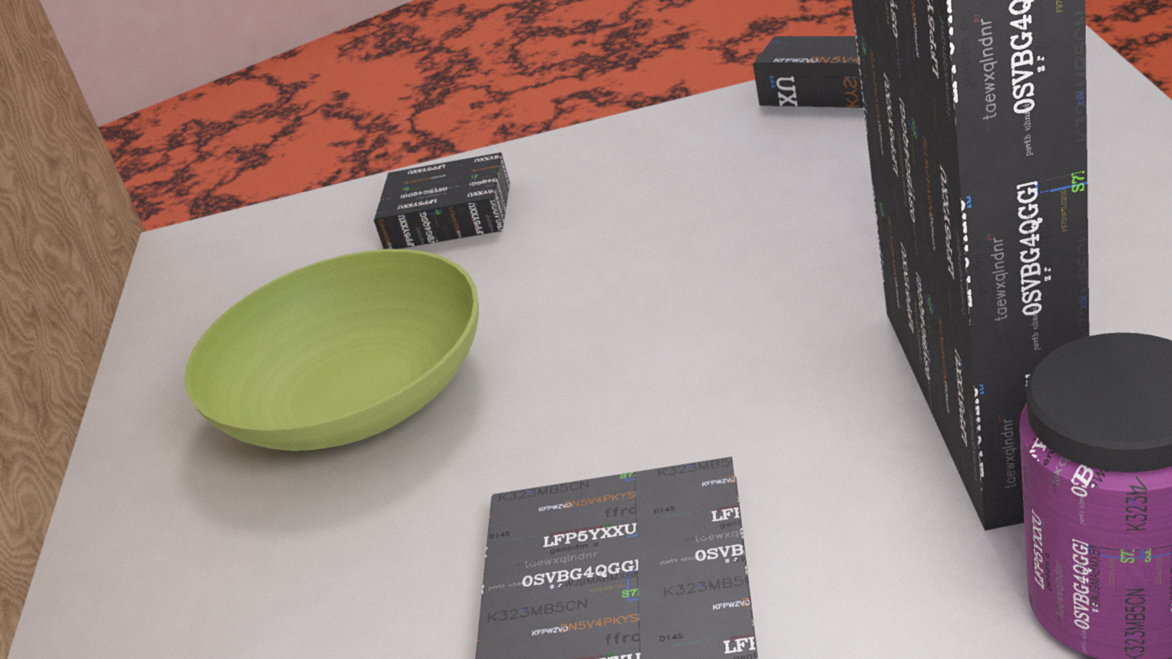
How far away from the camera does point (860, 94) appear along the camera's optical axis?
3.346 feet

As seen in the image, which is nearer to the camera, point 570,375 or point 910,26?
point 910,26

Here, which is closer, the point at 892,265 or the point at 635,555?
the point at 635,555

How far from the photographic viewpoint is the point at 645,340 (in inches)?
33.21

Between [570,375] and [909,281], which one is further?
[570,375]

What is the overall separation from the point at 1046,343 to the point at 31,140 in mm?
678

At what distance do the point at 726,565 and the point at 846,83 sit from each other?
484 millimetres

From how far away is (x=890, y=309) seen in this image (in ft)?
2.61

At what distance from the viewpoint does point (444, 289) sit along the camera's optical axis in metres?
0.89

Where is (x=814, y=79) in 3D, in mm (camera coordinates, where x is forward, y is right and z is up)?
(1029, 169, 186)

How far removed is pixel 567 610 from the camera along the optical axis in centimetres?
65.2

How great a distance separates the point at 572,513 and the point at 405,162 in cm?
195.8

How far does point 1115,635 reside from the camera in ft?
1.85

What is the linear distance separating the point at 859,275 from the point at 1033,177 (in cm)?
30.1

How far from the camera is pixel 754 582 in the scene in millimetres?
662

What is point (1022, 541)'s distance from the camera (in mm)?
647

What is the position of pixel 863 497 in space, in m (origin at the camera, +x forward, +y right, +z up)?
(0.693, 0.138, -0.084)
